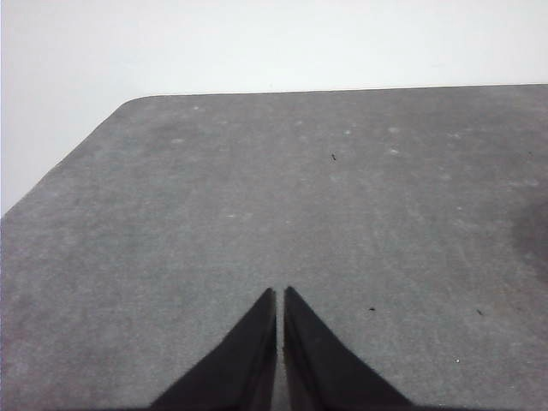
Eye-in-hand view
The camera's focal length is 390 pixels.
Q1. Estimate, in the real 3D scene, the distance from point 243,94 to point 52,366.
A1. Roughly 22.2 inches

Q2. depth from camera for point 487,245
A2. Roughly 12.9 inches

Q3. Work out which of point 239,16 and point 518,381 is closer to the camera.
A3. Point 518,381

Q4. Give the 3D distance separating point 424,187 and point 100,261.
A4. Roughly 12.6 inches

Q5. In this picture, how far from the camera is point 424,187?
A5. Roughly 16.2 inches

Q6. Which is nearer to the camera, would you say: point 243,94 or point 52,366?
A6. Point 52,366

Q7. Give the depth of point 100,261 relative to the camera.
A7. Roughly 12.7 inches

